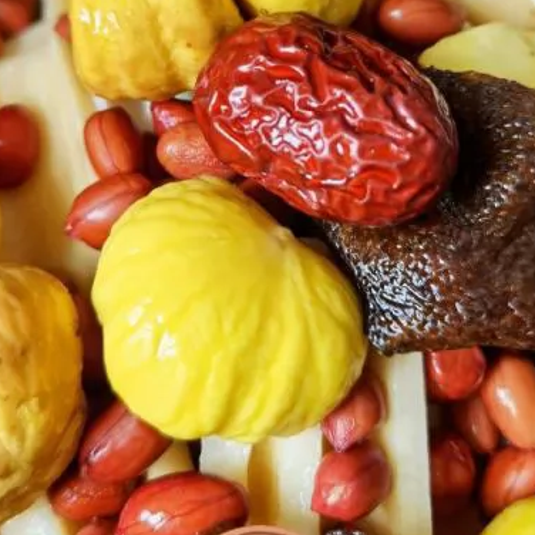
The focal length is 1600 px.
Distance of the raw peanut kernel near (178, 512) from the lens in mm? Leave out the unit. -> 192
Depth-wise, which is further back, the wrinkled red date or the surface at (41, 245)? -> surface at (41, 245)
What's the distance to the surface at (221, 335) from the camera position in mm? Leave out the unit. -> 183
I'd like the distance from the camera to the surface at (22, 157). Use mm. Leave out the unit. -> 216
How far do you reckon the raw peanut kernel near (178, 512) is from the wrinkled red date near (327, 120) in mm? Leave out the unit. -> 51
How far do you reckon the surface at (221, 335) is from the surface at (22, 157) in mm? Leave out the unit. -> 47
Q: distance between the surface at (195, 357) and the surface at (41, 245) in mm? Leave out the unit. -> 42
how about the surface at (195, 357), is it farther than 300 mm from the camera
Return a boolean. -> false
